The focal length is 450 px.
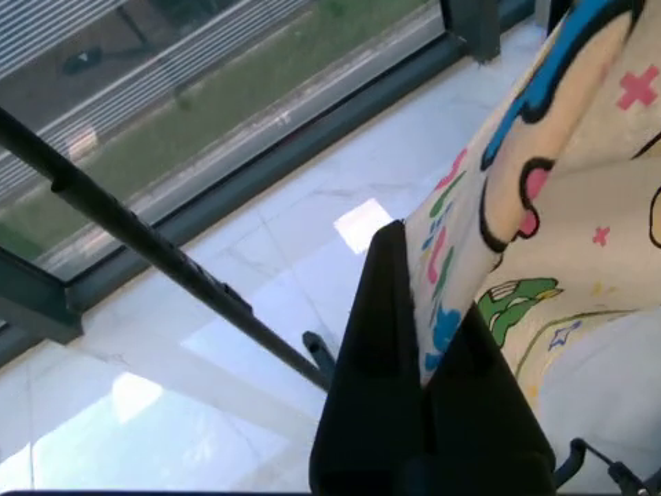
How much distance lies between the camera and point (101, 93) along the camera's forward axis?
1039 millimetres

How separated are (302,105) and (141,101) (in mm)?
414

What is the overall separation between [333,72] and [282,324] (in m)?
0.714

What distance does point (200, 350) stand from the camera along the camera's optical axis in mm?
1090

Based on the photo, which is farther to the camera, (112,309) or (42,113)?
(112,309)

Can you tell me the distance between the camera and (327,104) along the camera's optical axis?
4.322 ft

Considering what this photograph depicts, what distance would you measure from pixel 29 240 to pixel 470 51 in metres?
1.296

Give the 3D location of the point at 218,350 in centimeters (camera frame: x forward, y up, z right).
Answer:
(107.3, -23.9, -25.6)

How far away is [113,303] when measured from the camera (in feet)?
4.137

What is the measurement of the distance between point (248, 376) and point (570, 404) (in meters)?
0.650

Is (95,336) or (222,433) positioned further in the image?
(95,336)

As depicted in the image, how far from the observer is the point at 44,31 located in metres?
0.919

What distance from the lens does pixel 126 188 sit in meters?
1.205

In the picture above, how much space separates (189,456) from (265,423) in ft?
0.584

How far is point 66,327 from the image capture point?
1.188 meters

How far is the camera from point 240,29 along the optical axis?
1.080m

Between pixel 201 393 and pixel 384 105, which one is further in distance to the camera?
pixel 384 105

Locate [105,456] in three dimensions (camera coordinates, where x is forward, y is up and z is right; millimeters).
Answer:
(1042, -464, -495)

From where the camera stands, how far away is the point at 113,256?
51.31 inches

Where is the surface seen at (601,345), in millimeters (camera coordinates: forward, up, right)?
(796, -180, 500)

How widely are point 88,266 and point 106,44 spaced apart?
603 mm
